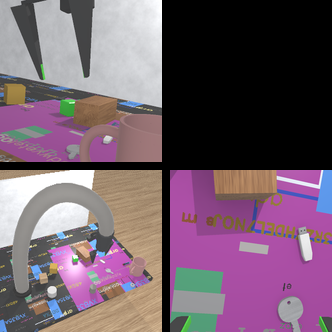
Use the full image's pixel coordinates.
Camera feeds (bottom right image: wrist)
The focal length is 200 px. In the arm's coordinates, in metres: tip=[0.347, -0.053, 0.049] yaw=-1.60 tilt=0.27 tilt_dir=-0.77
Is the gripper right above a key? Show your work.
Key: at (290, 311)
Where the gripper would land: (239, 278)
Offset right in the image ~ 0.054 m
Offset up in the image ~ -0.037 m
Image right, in the arm's axes = (cos(yaw), sin(yaw)) = (cos(-1.60), sin(-1.60)) = (-0.029, -1.000)
Image up, in the arm's axes = (-sin(yaw), cos(yaw)) = (1.000, -0.029)
Move = offset right * image right + offset up * image up = 0.054 * (-0.029, -1.000) + (-0.037) * (1.000, -0.029) = (-0.039, -0.053) m
Target = tip + move = (0.347, -0.053) + (-0.039, -0.053) = (0.308, -0.106) m
Distance to move = sqrt((-0.039)**2 + (-0.053)**2) = 0.066 m
Lined up (within 0.02 m)? 0.066 >= 0.02, so no
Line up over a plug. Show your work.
Plug: at (305, 244)
Where the gripper would land: (239, 278)
Offset right in the image ~ 0.066 m
Offset up in the image ~ 0.035 m
Image right, in the arm's axes = (cos(yaw), sin(yaw)) = (cos(-1.60), sin(-1.60)) = (-0.029, -1.000)
Image up, in the arm's axes = (-sin(yaw), cos(yaw)) = (1.000, -0.029)
Move = offset right * image right + offset up * image up = 0.066 * (-0.029, -1.000) + 0.035 * (1.000, -0.029) = (0.033, -0.067) m
Target = tip + move = (0.347, -0.053) + (0.033, -0.067) = (0.380, -0.120) m
Distance to move = sqrt(0.033**2 + (-0.067)**2) = 0.075 m
Lined up to begin with (within 0.02 m)? 0.075 >= 0.02, so no
